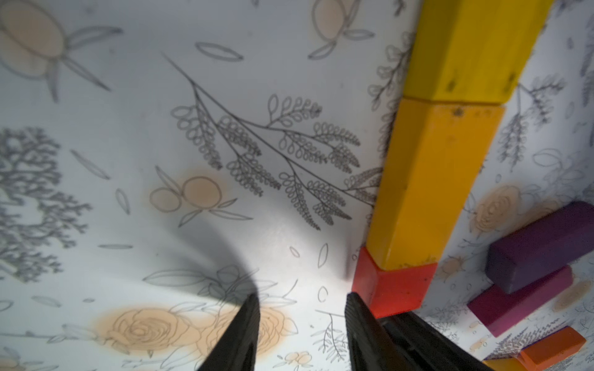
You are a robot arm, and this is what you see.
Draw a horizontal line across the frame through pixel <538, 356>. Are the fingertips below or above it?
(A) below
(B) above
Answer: (B)
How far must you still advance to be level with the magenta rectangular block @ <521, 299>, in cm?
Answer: 2.4 cm
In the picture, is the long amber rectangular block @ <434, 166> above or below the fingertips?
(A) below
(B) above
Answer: (B)
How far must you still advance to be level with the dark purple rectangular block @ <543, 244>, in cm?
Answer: 2.4 cm
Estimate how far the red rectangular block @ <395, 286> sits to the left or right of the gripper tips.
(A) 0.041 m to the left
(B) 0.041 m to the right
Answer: (B)
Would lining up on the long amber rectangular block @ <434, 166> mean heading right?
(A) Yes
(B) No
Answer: (A)
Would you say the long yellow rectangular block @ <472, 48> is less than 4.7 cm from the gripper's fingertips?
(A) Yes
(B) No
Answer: (B)
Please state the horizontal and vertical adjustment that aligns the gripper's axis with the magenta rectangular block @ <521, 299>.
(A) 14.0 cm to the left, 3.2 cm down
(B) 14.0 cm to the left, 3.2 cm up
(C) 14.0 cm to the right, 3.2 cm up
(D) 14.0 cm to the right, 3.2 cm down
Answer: (D)
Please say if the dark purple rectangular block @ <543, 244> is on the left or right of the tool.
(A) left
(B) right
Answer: (B)
